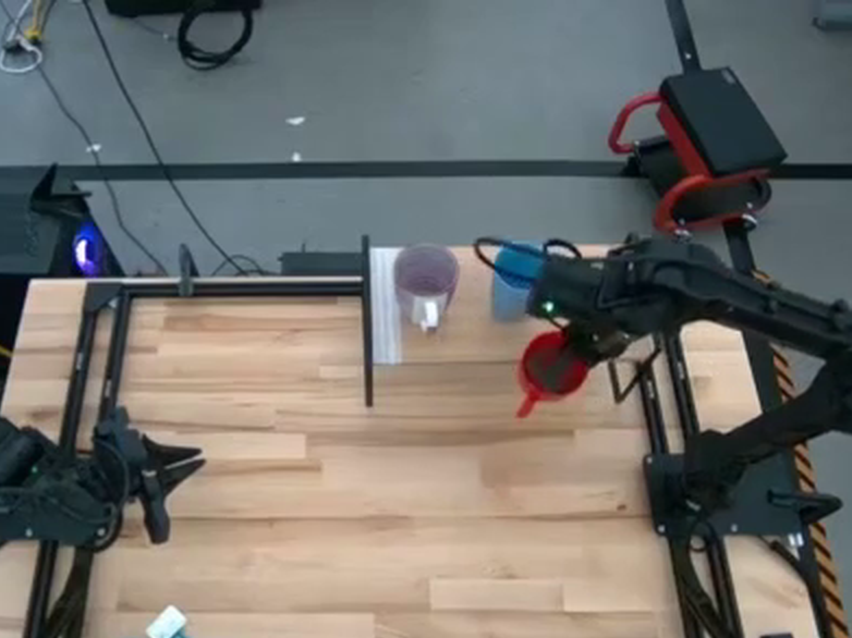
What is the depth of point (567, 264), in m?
0.689
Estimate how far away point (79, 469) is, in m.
0.835
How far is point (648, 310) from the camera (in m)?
0.639
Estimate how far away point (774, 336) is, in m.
0.648
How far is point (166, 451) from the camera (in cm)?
89.6
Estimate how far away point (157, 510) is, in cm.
82.7
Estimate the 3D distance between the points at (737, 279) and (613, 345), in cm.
14.4
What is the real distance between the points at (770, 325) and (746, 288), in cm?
4.1
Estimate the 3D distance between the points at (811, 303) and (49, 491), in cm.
77.8
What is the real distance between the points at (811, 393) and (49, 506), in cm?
82.6
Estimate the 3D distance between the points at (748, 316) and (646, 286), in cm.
9.9
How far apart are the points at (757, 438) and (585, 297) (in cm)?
31.0
